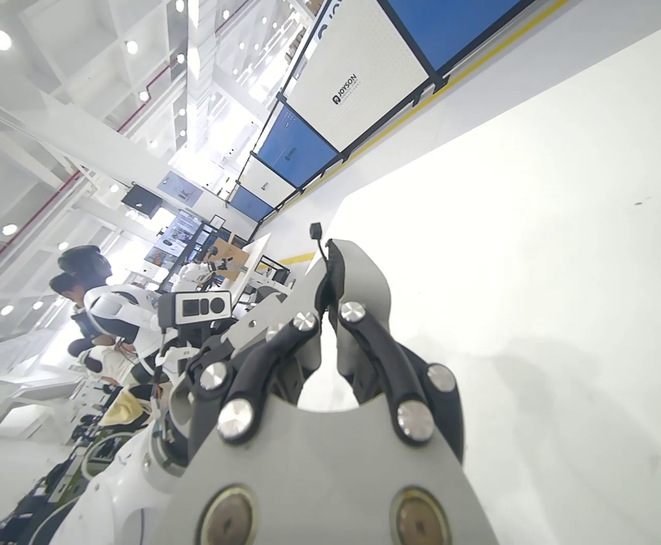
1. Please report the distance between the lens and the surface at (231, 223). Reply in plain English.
Roughly 4.81 metres.
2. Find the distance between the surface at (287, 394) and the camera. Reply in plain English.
Around 0.08 metres.
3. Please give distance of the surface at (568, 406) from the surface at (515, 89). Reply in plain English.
That's roughly 1.76 metres.
